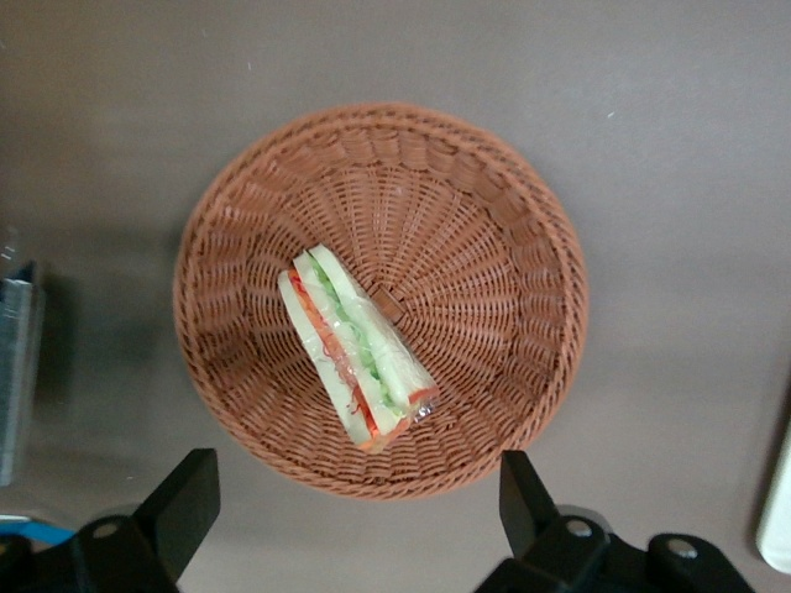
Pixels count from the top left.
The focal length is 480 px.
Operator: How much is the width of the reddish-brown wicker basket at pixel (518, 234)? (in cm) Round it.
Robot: About 29 cm
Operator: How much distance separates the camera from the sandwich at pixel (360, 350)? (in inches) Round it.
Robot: About 12 in
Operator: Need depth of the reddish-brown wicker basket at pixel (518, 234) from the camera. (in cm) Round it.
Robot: About 35 cm
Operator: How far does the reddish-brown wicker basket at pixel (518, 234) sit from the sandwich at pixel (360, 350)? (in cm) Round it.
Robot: About 14 cm
